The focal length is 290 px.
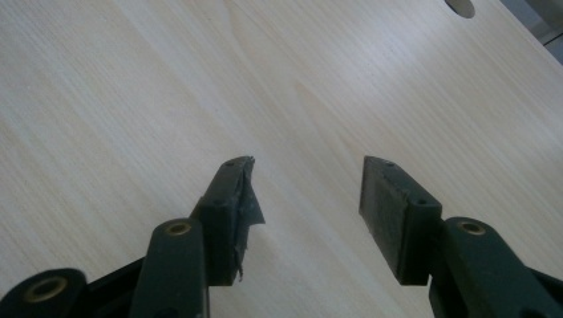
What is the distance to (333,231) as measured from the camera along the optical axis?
0.558 feet

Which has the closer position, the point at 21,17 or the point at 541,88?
the point at 21,17

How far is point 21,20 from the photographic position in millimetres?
148

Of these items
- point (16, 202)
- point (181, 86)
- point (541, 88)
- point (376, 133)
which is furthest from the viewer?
point (541, 88)

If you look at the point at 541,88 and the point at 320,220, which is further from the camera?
the point at 541,88

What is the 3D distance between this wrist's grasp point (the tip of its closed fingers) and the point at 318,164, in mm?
70

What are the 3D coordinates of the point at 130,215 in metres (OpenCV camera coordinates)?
(-0.071, 0.026, 0.137)

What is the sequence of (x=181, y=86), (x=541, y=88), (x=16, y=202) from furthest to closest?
1. (x=541, y=88)
2. (x=181, y=86)
3. (x=16, y=202)

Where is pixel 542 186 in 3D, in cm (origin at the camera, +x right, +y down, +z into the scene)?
(22.8, 2.3, 24.8)

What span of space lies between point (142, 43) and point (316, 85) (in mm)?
111

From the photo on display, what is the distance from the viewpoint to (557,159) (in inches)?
10.52

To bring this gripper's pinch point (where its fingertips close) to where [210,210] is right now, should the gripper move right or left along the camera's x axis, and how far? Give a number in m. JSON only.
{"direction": "left", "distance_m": 0.027}

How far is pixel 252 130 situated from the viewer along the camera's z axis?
172 millimetres

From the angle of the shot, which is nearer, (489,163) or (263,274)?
(263,274)

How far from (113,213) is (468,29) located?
1.129 ft

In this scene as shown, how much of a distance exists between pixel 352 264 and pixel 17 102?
7.51 inches

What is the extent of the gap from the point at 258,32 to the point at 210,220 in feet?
0.527

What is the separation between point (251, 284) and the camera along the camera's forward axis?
145mm

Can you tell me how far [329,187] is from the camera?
0.178 m

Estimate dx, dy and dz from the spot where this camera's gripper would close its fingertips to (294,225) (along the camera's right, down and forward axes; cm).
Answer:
(-0.1, 2.9, 5.0)

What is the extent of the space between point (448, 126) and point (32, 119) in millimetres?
271

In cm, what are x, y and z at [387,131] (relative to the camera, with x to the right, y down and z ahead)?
(7.7, -2.0, 20.8)

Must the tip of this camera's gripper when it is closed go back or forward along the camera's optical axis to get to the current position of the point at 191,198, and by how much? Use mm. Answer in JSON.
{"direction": "forward", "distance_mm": 37}

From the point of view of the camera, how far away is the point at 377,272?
171 mm

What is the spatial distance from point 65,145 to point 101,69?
0.149 ft

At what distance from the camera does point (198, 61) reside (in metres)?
0.174

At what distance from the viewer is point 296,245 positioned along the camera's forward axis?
16.0 centimetres
